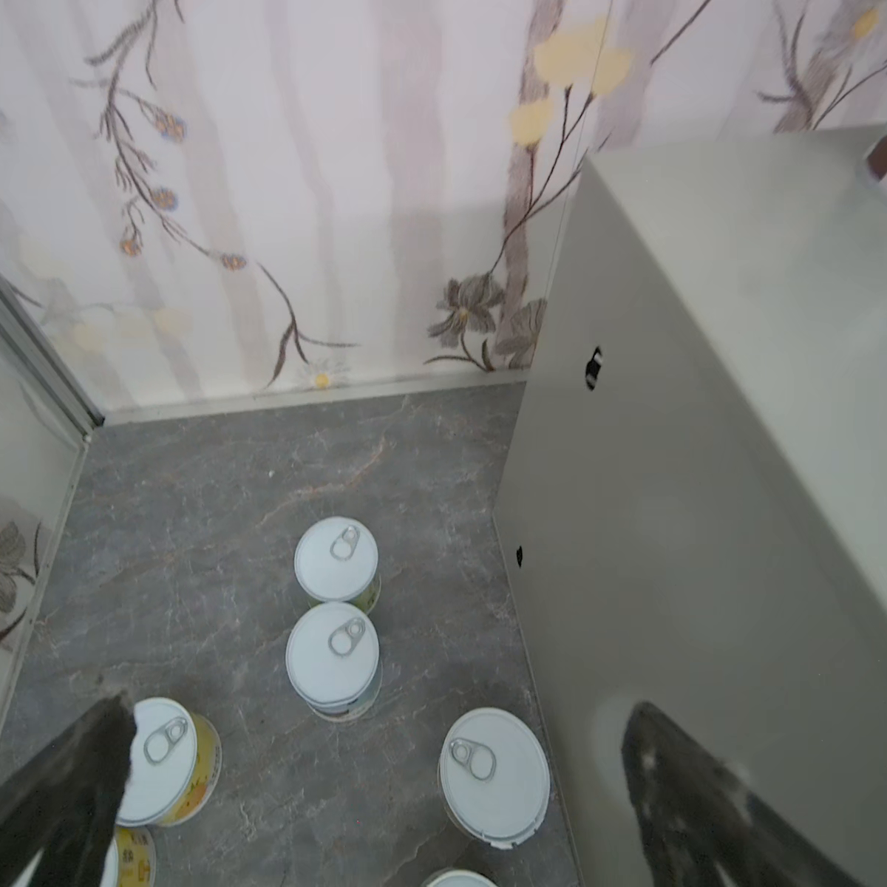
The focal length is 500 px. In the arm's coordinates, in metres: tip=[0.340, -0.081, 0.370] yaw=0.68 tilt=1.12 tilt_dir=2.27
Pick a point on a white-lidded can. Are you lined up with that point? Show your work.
White-lidded can: pixel (494, 771)
Going straight down, the gripper lands at: (388, 817)
Error right in the picture ≈ 0.075 m
Error up in the picture ≈ 0.021 m
Picture right, in the arm's axes = (cos(yaw), sin(yaw)) = (cos(0.68), sin(0.68)) = (0.778, 0.629)
Picture up, in the arm's axes = (-sin(yaw), cos(yaw)) = (-0.629, 0.778)
Move = error right × picture right + error up × picture up = 0.075 × (0.778, 0.629) + 0.021 × (-0.629, 0.778) = (0.045, 0.064) m
New position = tip + move = (0.340, -0.081) + (0.045, 0.064) = (0.385, -0.017) m
Length of the move = √(0.045² + 0.064²) = 0.078 m
Lined up (within 0.02 m)? 0.078 ≥ 0.02, so no
